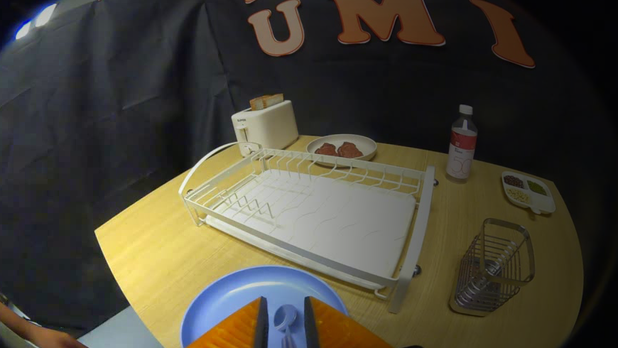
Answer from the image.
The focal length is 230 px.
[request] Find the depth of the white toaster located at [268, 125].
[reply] about 0.62 m
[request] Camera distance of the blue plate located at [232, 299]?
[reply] about 0.23 m
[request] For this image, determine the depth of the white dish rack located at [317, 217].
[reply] about 0.38 m
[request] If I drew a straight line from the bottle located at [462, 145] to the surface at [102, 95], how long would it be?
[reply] about 1.12 m
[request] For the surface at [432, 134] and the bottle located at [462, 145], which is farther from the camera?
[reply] the surface at [432, 134]
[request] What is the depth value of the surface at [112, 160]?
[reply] about 0.68 m
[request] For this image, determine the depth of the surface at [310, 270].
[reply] about 0.29 m
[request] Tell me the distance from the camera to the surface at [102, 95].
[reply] about 0.57 m
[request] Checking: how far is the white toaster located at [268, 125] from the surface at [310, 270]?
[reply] about 0.46 m
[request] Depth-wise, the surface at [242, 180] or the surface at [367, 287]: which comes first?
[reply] the surface at [367, 287]
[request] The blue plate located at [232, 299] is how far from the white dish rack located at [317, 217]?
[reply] about 0.21 m
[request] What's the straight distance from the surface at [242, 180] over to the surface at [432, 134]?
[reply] about 0.57 m
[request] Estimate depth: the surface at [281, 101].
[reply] about 0.69 m
